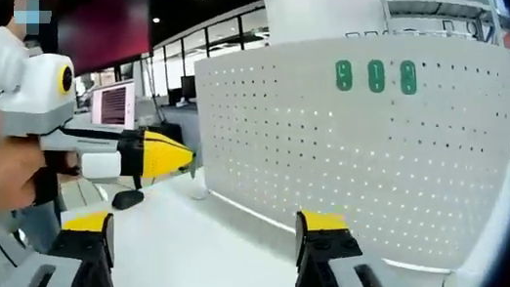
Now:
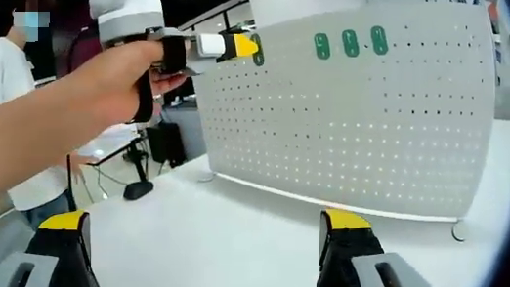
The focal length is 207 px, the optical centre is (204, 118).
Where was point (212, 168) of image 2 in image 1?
[207, 185]
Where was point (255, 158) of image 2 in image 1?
[253, 186]
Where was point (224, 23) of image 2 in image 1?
[237, 28]
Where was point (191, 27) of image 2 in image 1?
[204, 29]
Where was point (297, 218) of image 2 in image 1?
[289, 253]
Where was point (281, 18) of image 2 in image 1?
[296, 28]
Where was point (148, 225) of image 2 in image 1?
[133, 241]
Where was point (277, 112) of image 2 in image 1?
[283, 141]
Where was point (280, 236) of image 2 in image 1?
[268, 272]
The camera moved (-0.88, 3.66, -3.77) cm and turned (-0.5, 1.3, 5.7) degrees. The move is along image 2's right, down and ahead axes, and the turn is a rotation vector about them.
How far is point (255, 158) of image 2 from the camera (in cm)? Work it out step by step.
Match in image 1: (253, 186)
Lens distortion: small
Without the rotation = (253, 186) rotated by (0.5, -1.3, -5.7) degrees = (254, 179)
Shift in y = 179 − 158 = 21 px
Pixels from centre = 179 − 118 = 61 px
Depth = (focal length × move down − pixels from centre × move ahead) ÷ shift = (207 × 3.66 − 61 × (-3.77)) ÷ 21 = (757.62 − (-229.97)) ÷ 21 = 987.59 ÷ 21 = 47.0 cm
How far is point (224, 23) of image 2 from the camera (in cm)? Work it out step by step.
Match in image 1: (237, 28)
Lens distortion: too large to triangulate
Estimated depth ≈ 393.4 cm
